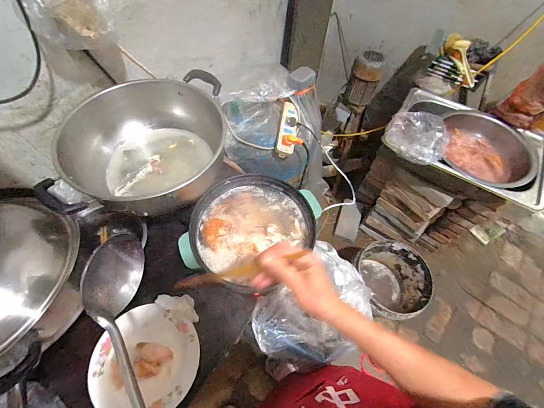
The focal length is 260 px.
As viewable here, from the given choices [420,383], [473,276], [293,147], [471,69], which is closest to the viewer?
[420,383]

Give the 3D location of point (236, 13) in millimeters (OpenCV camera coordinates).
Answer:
(-117, -637, 875)

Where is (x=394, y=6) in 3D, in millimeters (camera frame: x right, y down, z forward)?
(597, -957, 1272)

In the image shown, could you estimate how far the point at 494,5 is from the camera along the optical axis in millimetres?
1045

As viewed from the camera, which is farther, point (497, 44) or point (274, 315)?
point (497, 44)

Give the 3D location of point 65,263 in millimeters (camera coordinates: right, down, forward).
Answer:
(-345, 99, 439)

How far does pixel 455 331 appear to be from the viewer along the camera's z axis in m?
1.282

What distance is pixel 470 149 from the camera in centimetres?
103.7

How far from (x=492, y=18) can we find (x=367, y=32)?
1.719 ft

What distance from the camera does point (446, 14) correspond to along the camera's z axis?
1183mm

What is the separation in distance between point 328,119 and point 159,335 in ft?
4.747

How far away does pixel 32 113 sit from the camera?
1.811ft

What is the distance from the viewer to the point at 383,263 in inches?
50.27

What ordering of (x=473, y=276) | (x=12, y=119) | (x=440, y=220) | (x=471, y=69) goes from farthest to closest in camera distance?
1. (x=473, y=276)
2. (x=440, y=220)
3. (x=471, y=69)
4. (x=12, y=119)

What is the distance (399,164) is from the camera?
1.104 m

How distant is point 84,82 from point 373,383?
0.802 metres

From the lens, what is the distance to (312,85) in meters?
0.901

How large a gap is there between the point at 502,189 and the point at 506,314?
885 mm

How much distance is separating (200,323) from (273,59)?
1064 millimetres

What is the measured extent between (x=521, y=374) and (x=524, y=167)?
0.914m

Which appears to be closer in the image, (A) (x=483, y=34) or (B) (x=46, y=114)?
(B) (x=46, y=114)

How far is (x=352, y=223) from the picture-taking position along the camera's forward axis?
1.445 meters

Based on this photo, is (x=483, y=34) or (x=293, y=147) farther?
(x=483, y=34)
